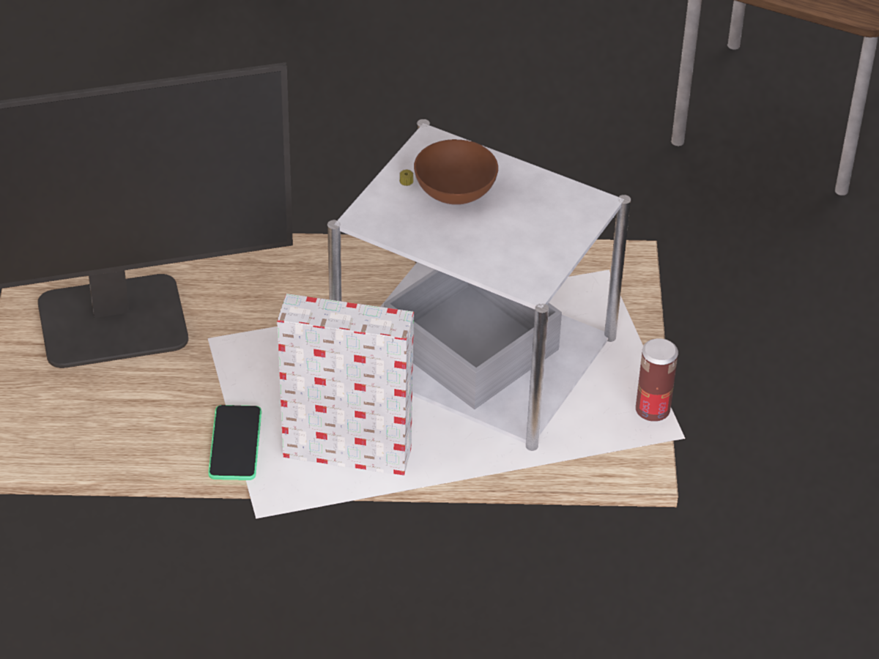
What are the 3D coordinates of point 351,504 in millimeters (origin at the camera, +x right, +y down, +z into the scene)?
(-166, 331, 4392)

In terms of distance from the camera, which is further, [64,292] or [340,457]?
[64,292]

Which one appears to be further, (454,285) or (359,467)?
(454,285)

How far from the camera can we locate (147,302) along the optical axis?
364.6cm

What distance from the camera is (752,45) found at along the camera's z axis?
5399mm

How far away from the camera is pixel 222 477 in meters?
3.397

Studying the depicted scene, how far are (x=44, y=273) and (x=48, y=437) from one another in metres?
0.254

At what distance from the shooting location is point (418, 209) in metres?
3.393

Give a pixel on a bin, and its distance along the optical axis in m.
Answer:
(471, 335), 3.607 m

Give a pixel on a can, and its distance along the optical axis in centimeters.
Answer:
(656, 380), 343.1 centimeters

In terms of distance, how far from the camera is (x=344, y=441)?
3.384 meters

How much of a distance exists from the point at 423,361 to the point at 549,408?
0.679 ft

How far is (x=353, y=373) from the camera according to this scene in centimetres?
327.8

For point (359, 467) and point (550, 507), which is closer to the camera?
point (359, 467)

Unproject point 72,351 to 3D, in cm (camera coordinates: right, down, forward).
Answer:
(-56.6, 3.4, 356.7)

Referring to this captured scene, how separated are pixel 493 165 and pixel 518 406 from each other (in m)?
0.373

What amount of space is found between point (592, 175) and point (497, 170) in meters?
1.699

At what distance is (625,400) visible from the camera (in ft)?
11.583

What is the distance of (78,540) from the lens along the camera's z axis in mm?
4316
